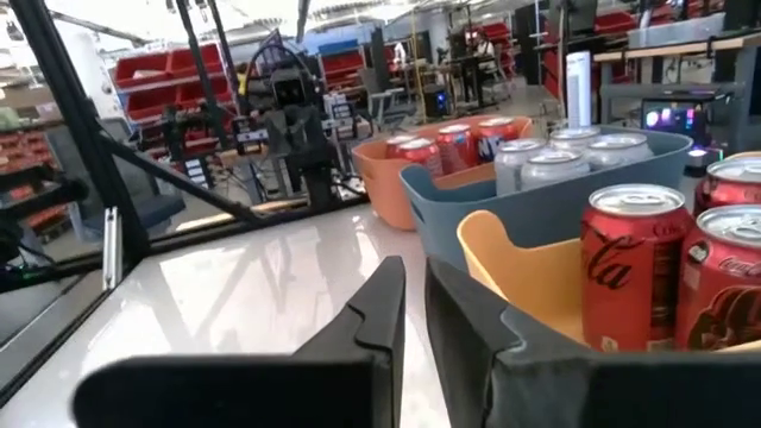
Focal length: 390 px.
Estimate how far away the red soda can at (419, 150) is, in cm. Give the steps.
Actual span ≈ 6.3 cm
Edge pixels: (407, 143), (441, 164)
Span in pixels = sqrt((441 - 407)^2 + (164 - 143)^2) = 40 px
Distance = focal length * actual span / span in pixels = 390 * 6.3 / 40 = 61.4 cm
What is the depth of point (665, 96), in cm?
292.5
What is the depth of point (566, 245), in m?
0.330
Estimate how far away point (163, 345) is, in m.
0.461
